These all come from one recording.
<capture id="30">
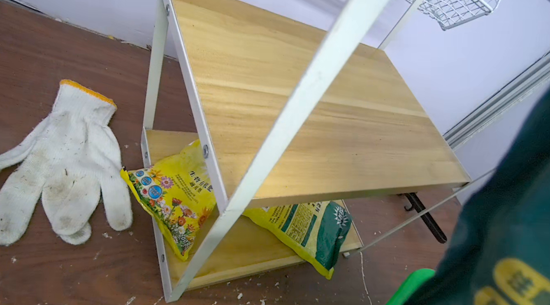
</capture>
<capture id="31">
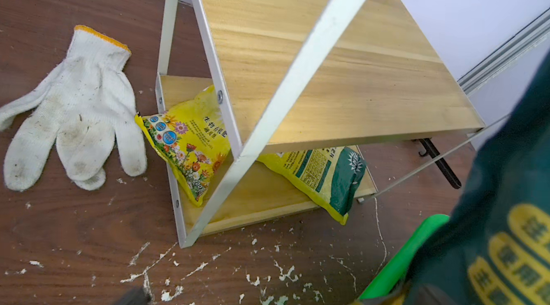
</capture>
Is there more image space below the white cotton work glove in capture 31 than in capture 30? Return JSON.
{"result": "yes"}
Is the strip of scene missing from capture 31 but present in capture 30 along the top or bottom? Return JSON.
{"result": "top"}
